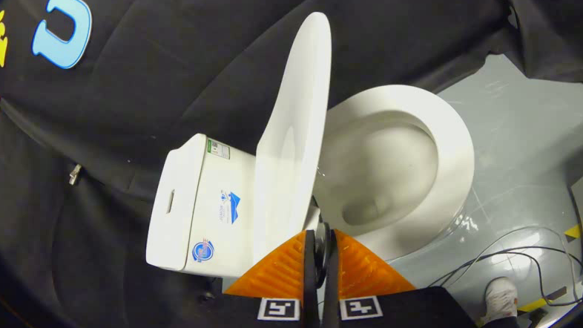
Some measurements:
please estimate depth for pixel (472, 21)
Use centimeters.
About 52 centimeters from the camera.
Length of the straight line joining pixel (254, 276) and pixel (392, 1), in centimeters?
About 75 centimeters.
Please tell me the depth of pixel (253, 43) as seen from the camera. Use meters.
Looks like 0.55 meters.
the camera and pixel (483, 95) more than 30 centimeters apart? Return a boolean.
true
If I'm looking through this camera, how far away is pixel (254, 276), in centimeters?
Depth: 10 centimeters.
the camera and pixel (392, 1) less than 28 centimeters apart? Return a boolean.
false
